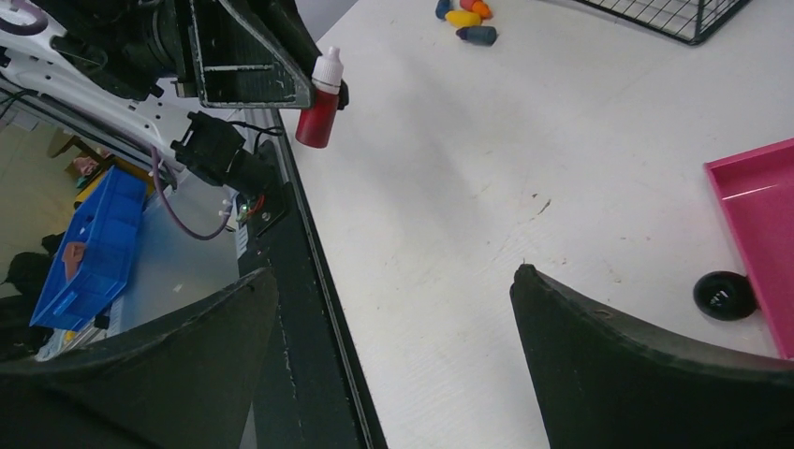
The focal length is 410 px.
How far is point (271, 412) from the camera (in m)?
0.446
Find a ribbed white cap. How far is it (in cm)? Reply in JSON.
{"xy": [326, 75], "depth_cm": 23.0}
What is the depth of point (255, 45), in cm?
24.6
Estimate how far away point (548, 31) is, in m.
0.448
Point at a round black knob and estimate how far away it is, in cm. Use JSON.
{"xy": [723, 289], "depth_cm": 23.8}
